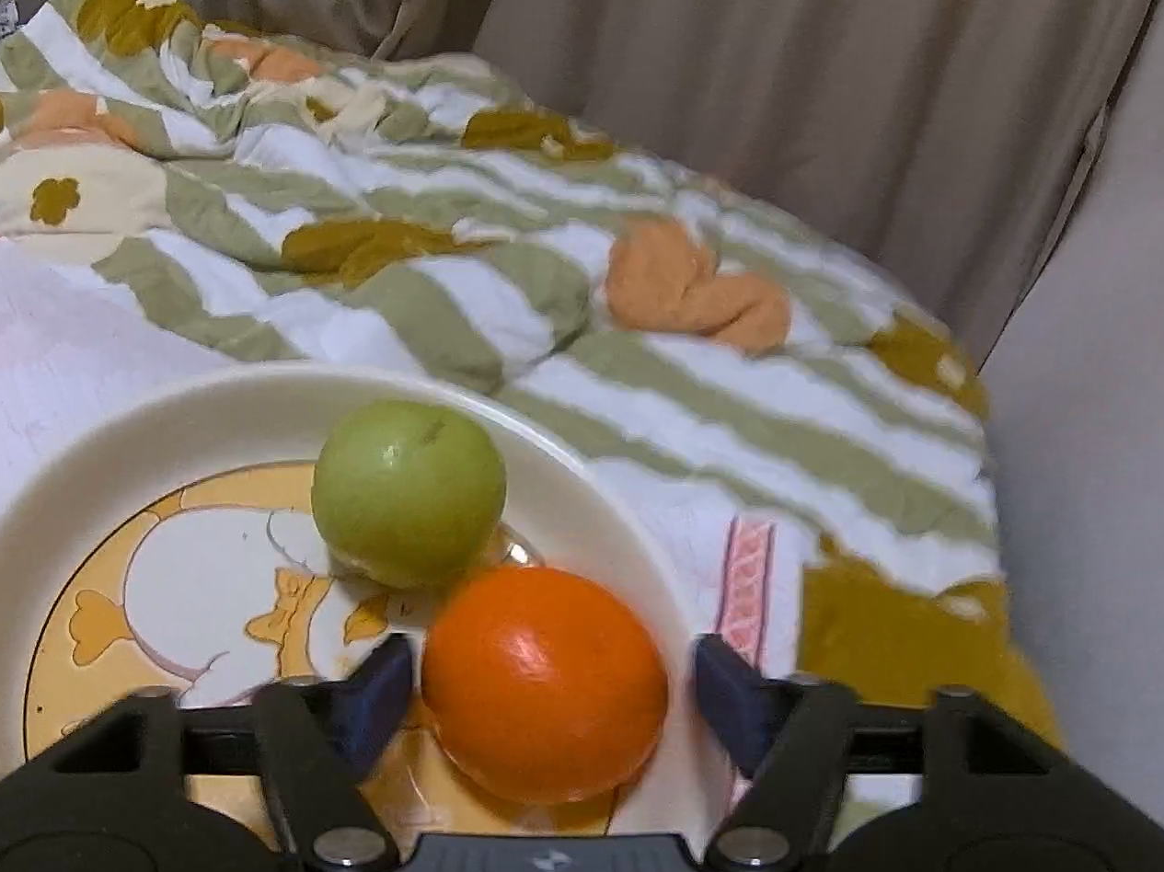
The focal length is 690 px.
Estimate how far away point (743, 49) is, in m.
0.976
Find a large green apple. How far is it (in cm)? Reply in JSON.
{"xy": [409, 477], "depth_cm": 17.0}
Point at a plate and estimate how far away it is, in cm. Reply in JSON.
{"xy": [163, 547], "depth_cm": 18.1}
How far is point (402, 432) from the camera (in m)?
0.174
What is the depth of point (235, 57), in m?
0.809
